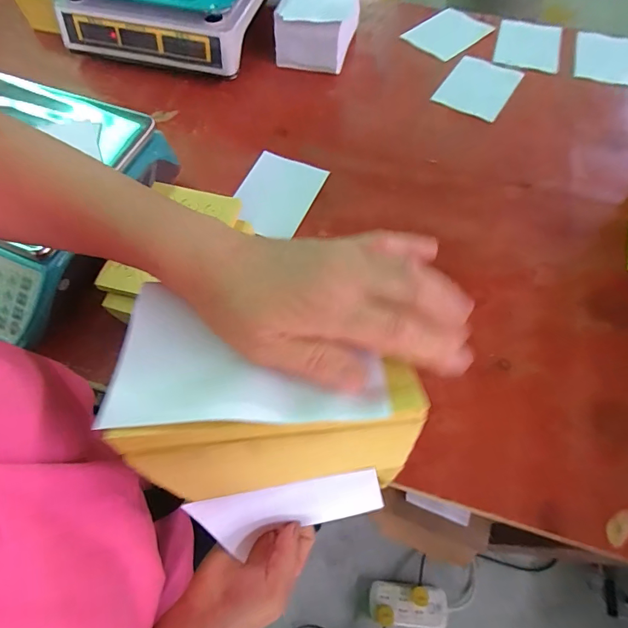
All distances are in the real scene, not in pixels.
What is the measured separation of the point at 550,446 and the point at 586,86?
0.649 m

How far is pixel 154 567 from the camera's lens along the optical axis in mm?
298

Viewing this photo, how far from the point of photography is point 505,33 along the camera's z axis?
78.9 centimetres

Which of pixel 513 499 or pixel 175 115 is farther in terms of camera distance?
pixel 175 115

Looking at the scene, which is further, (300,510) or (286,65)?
(286,65)

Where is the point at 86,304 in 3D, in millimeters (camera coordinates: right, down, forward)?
(-301, -11, 509)

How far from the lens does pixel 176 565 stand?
0.419 meters

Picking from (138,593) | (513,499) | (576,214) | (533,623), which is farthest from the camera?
(533,623)

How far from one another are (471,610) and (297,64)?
1.371m

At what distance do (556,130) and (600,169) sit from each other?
0.316ft

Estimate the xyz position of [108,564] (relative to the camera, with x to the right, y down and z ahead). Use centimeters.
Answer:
(-12.5, 15.3, 22.4)

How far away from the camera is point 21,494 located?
0.585ft

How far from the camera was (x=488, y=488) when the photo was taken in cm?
38.4

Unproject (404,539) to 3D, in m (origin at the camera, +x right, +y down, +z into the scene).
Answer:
(0.164, 0.414, 0.694)

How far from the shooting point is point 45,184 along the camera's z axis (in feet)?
0.805

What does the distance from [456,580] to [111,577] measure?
45.94 inches

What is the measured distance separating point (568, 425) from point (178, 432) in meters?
0.410

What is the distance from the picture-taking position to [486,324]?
1.575 feet

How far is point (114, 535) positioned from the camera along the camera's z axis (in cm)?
23.4

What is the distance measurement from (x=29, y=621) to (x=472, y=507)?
0.363 m

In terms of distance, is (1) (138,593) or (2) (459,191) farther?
(2) (459,191)

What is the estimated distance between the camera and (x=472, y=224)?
544mm

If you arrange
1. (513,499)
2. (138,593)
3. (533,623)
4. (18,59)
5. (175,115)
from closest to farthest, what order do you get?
(138,593) → (513,499) → (175,115) → (18,59) → (533,623)
